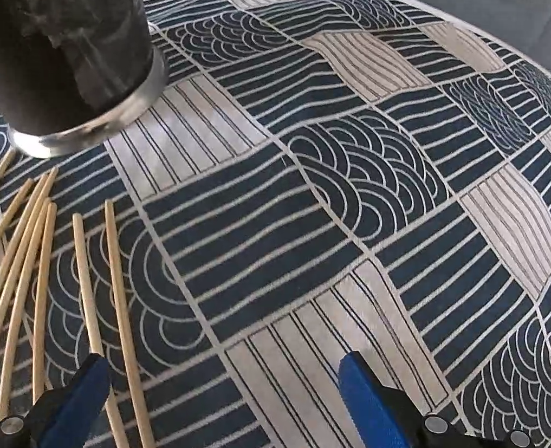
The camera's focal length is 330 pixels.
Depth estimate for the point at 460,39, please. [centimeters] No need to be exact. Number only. 27
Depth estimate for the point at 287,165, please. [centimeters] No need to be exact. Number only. 16
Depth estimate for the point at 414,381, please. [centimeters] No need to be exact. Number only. 12
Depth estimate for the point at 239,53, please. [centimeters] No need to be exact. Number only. 21
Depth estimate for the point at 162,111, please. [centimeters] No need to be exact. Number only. 18
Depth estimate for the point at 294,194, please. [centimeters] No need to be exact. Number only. 16
